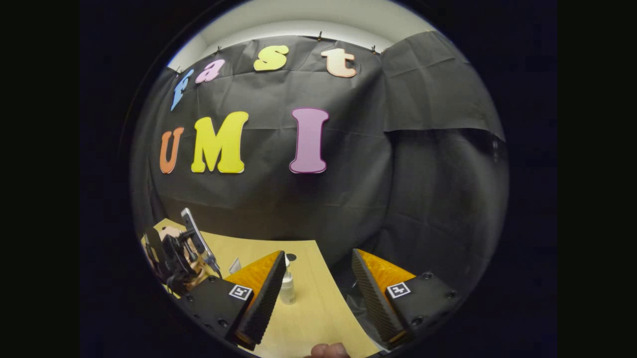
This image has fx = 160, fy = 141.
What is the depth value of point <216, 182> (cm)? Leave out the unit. 69.5
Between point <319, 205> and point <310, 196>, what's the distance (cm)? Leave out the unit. 6.9
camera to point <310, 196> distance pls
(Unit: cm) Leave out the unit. 78.0
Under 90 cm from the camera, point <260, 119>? yes
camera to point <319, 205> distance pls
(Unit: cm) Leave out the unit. 80.0
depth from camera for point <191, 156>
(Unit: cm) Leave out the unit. 61.7
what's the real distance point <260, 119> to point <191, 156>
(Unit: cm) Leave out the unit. 40.1
